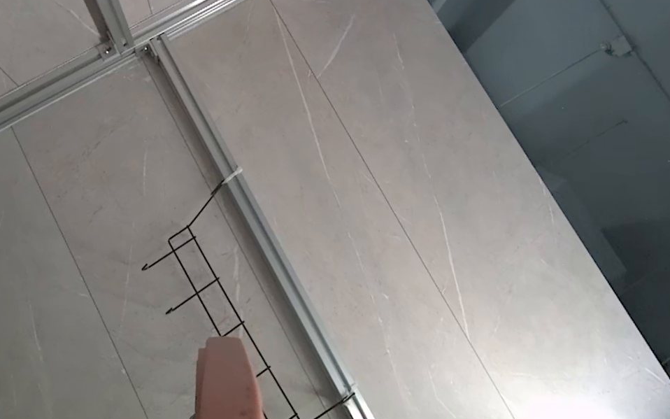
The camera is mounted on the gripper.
> depth of the point at [182, 121]
Report lengths in mm. No need to be exact.
~786 millimeters
> The point at [333, 52] to the point at [329, 185], how far (mm)? No need to be exact.
~227 millimeters
> Is the point at [143, 268] out past 1000 millimeters from the camera?
no
> What's the camera depth reading for the point at [415, 131] (mm)? No need to be exact.
~866 millimeters
